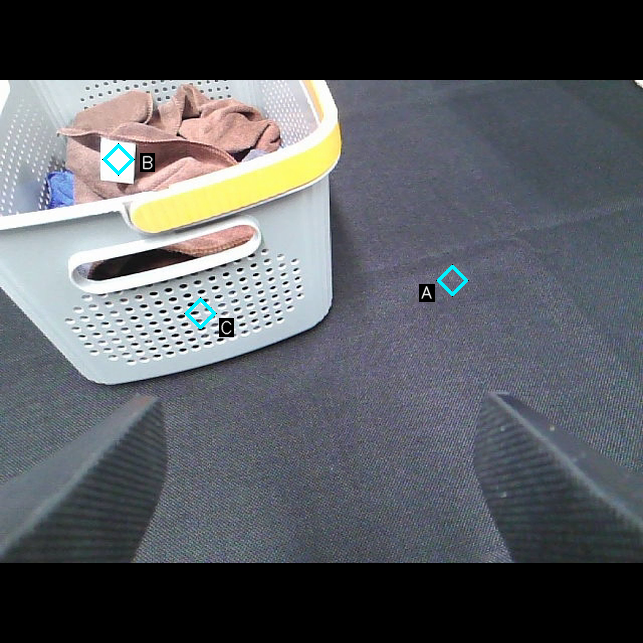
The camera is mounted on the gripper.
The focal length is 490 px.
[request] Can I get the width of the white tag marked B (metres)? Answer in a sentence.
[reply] That'd be about 0.028 metres.
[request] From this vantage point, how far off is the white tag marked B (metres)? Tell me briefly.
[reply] 0.414 metres.
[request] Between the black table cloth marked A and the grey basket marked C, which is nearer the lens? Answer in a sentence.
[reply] I'd say the grey basket.
